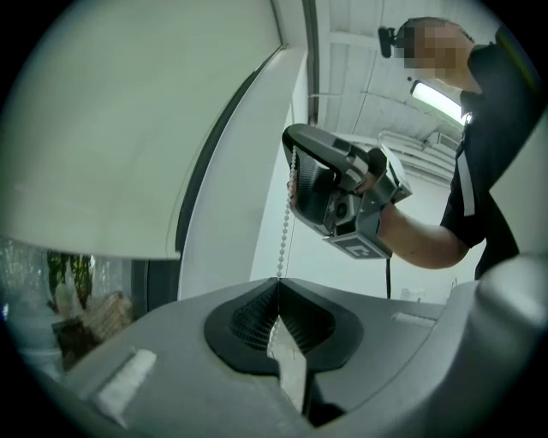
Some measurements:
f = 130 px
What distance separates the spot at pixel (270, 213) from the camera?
The camera depth at the spot at pixel (270, 213) is 0.352m.
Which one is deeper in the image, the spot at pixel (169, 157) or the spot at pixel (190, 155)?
Of the spot at pixel (190, 155) and the spot at pixel (169, 157), the one with the larger depth is the spot at pixel (190, 155).
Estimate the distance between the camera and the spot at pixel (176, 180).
Relative to the camera, the spot at pixel (176, 180) sits at a depth of 0.300m.
